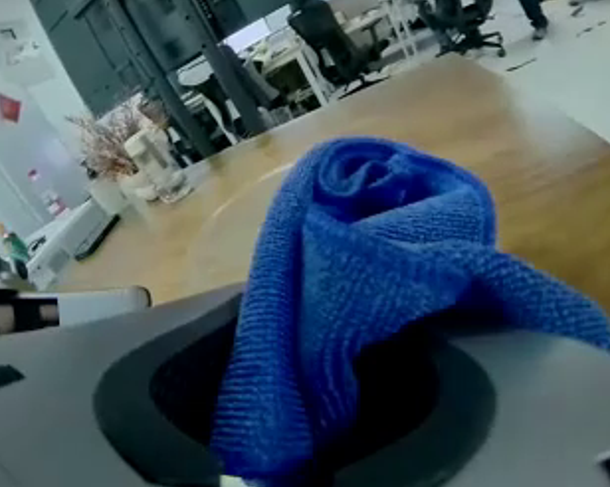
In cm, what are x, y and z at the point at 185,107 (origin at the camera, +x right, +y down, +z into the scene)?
(-38.1, -40.2, 82.4)

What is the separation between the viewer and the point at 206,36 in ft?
2.11

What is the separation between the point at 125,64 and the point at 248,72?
3.674ft

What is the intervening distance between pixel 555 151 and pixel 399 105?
10.70 inches

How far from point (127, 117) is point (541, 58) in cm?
243.6

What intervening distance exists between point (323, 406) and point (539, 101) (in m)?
0.38

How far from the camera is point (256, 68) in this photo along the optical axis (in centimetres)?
187.2

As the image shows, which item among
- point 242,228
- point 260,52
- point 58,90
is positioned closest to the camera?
point 242,228

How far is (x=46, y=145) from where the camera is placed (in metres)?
1.39

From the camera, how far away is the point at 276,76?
2.26m

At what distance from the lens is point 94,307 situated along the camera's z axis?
0.22m

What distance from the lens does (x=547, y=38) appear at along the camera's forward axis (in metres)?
1.56

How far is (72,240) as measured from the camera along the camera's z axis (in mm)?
916

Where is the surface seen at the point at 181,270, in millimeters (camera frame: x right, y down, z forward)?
(-169, 42, 411)

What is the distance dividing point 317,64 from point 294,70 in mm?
270

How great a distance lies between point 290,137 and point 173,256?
31.0cm

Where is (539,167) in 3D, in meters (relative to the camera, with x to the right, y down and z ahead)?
(0.210, -0.054, 0.222)

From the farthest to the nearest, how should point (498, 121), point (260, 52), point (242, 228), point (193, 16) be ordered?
1. point (260, 52)
2. point (193, 16)
3. point (242, 228)
4. point (498, 121)

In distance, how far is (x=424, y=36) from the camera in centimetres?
240.5

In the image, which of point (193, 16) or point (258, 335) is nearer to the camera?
point (258, 335)

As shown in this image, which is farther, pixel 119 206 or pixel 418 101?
pixel 119 206

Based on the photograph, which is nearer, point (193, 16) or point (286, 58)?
point (193, 16)

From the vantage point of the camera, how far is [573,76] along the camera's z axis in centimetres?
122.0
